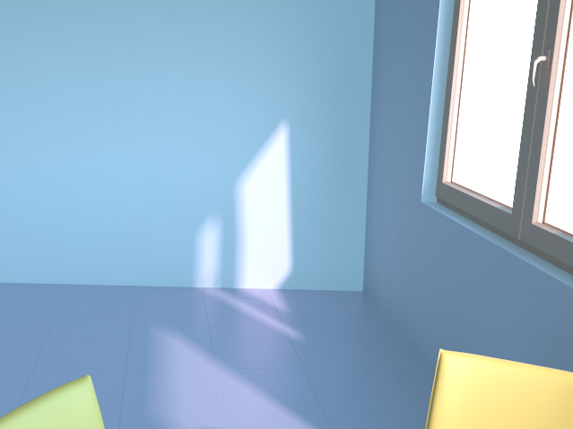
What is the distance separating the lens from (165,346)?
369 cm

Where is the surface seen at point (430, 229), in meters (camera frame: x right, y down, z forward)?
(0.65, 0.07, 3.62)

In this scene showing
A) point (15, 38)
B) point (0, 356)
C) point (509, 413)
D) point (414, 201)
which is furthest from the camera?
point (15, 38)

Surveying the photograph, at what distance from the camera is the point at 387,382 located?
3402 mm

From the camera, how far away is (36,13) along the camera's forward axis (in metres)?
4.39

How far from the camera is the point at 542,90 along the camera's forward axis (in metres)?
2.72

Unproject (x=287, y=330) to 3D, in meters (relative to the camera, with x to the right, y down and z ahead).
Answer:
(0.00, 0.59, 4.00)

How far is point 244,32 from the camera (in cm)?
458

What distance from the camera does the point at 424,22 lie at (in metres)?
3.79

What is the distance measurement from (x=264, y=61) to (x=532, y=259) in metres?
2.36

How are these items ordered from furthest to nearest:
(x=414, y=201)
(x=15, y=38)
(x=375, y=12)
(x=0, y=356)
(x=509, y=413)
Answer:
(x=375, y=12) > (x=15, y=38) > (x=414, y=201) > (x=0, y=356) > (x=509, y=413)

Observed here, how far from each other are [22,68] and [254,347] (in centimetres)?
205

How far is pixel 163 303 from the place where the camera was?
14.2ft

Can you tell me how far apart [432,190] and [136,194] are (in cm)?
173

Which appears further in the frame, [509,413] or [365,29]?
[365,29]

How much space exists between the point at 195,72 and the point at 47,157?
3.13ft

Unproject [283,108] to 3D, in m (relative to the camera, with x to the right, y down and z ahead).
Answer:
(-0.02, -0.61, 4.64)

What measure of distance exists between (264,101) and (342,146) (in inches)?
20.9

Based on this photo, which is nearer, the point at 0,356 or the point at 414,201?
the point at 0,356

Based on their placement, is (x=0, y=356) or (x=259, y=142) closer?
(x=0, y=356)

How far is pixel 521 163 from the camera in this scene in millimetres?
2857

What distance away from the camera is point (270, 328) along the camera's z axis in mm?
4024

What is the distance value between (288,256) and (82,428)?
126 inches
